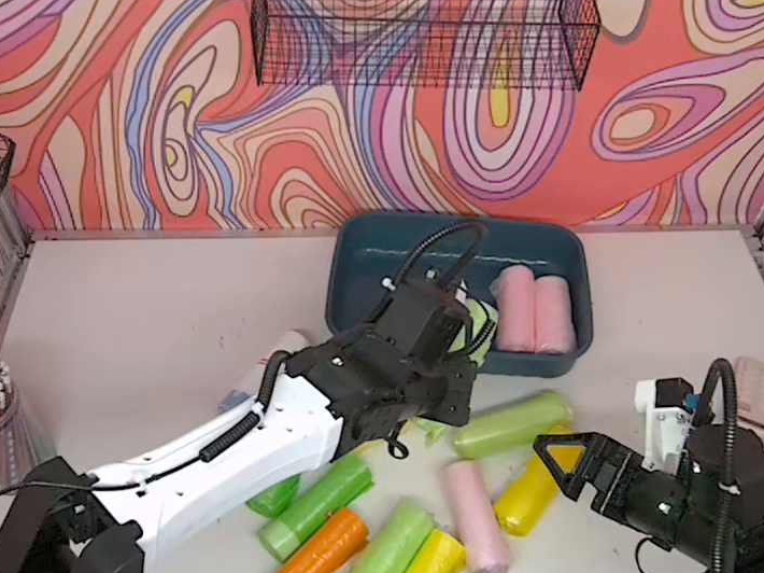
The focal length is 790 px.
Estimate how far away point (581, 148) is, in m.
1.16
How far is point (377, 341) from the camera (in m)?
0.65
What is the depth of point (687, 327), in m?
1.11
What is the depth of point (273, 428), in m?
0.55
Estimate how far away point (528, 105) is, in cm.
110.1
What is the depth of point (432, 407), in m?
0.75
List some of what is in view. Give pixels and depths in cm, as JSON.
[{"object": "pink roll", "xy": [553, 326], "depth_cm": 106.6}, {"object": "orange trash bag roll", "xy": [341, 537], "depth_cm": 87.7}, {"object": "green roll beside yellow", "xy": [396, 544], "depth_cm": 86.8}, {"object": "thin pink trash bag roll", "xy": [471, 499], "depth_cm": 90.5}]
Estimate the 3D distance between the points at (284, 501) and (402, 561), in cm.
15.4
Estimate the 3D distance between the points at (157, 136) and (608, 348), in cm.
70.3
